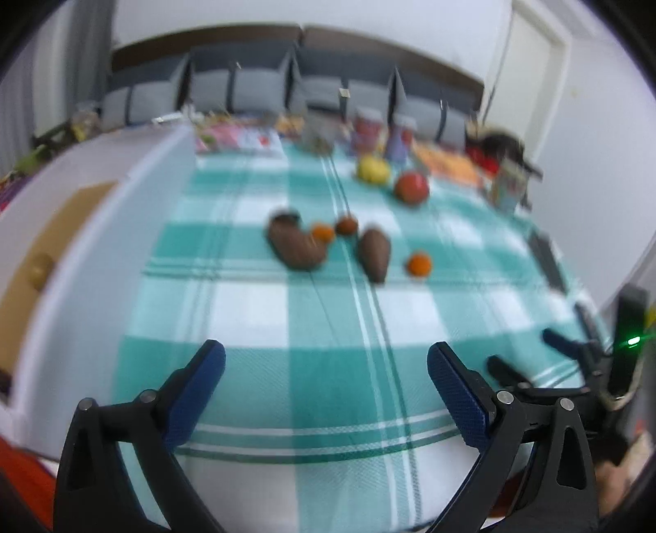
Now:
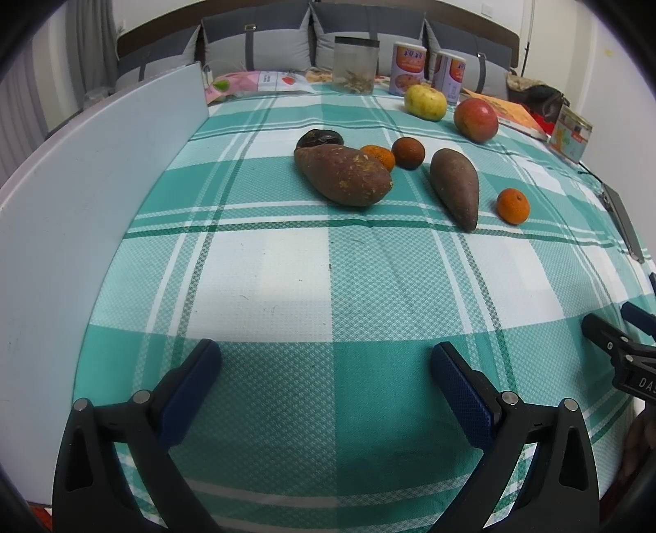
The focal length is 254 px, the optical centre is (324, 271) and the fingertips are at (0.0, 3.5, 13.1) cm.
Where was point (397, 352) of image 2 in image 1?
[323, 355]
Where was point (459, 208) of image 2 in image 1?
[373, 270]
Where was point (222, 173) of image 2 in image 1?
[214, 232]
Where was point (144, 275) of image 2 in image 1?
[166, 304]
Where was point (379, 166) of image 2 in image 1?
[320, 244]
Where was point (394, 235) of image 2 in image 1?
[327, 287]
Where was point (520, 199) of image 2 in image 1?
[425, 261]
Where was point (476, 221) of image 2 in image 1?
[384, 278]
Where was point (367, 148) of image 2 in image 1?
[314, 229]
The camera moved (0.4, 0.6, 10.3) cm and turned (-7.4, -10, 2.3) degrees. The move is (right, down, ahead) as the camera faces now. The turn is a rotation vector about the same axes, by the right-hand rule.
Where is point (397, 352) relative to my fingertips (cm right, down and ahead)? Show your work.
Match in image 1: (323, 355)
Lens distortion: small
Corrected for the turn = (323, 355) rotated by (7.4, 10, -2.3) degrees = (370, 320)
Parallax in y = 320 - 352 = -32 px
Pixels from centre = 320 - 271 = 49 px
Depth = (focal length · move down - pixels from centre · move ahead) / parallax = (254 · 0.6 - 49 · 10.3) / (-32) = (152.4 - 504.7) / (-32) = -352.3 / (-32) = 11.0 cm
Right of the camera ≈ 3.3 cm
Down from the camera ≈ 3.8 cm
Offset = (right, down, depth) - fingertips = (3.3, 3.8, 11.0) - (0.0, 3.5, 13.1) = (3.3, 0.3, -2.1) cm
Between the fingers? maybe
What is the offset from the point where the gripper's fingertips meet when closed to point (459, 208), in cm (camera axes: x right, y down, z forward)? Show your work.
Match in image 1: (373, 270)
Lens distortion: too large to triangulate
Depth by eye ≈ 15.8 cm
Right of the camera ≈ 9.6 cm
Down from the camera ≈ -4.5 cm
Offset = (right, down, depth) - fingertips = (9.6, -4.5, 15.8) - (0.0, 3.5, 13.1) = (9.6, -8.0, 2.7) cm
Between the fingers? no
